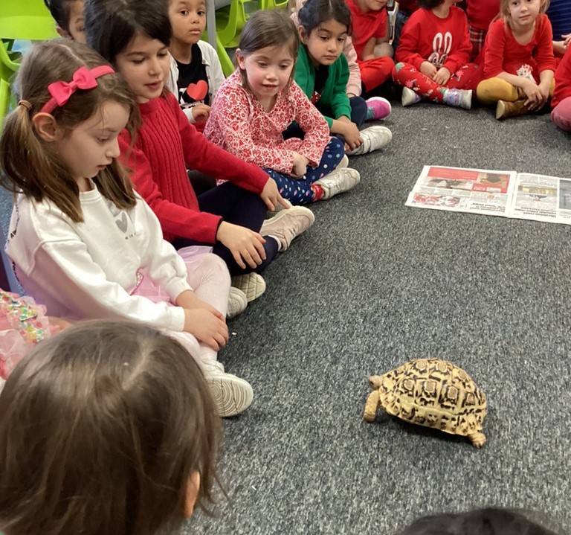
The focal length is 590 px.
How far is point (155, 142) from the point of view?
1272 mm

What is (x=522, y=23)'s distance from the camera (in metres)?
2.48

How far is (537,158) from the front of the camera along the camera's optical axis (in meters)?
2.12

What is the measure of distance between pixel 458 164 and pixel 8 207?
150 centimetres

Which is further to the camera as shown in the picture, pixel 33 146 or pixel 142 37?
pixel 142 37

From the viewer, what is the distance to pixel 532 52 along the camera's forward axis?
2625mm

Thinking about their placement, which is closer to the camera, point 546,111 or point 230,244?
point 230,244

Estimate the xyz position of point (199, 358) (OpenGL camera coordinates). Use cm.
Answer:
(-16, -17, -108)

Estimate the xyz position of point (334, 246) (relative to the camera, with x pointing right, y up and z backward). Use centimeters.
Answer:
(13, 6, -163)

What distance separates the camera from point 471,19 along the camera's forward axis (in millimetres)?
2934

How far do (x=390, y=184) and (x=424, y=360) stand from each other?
1027 millimetres

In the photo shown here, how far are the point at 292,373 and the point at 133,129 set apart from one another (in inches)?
22.5

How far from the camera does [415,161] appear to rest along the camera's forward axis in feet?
7.02

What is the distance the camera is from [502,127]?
8.04 ft

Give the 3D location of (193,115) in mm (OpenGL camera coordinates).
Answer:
(-264, 436, -1702)

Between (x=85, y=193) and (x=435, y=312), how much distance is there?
0.78 m

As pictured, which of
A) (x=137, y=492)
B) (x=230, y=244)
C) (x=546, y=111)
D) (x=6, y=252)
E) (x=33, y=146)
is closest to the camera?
(x=137, y=492)

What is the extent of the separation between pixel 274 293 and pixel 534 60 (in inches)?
75.4

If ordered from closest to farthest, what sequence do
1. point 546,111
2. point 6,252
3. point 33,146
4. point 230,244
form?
1. point 33,146
2. point 6,252
3. point 230,244
4. point 546,111

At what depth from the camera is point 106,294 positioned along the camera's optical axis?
98 cm

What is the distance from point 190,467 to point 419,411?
1.96 ft

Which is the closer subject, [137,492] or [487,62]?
[137,492]

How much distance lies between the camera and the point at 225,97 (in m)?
1.60
